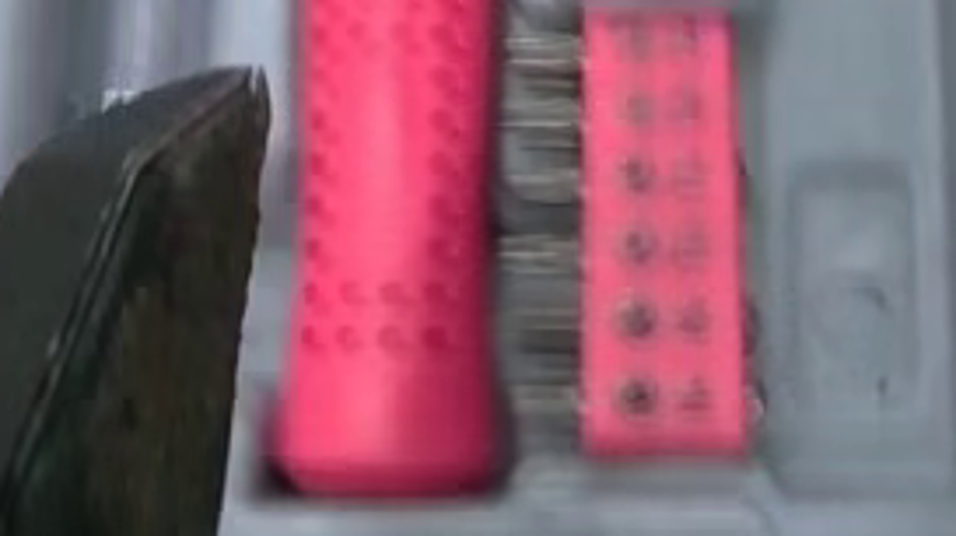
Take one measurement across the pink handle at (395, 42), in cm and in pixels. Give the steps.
True size ≈ 2.0 cm
Edge pixels: (306, 42), (492, 42)
Apparent size = 492 - 306 = 186 px
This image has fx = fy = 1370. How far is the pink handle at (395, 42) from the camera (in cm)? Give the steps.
Distance from the camera = focal length * true size / apparent size = 1370 * 2.0 / 186 = 14.7 cm
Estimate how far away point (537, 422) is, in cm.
14.8
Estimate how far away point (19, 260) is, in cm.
6.7
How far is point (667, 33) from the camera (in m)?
0.149
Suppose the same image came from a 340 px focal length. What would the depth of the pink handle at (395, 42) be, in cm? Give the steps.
Distance from the camera = focal length * true size / apparent size = 340 * 2.0 / 186 = 3.7 cm
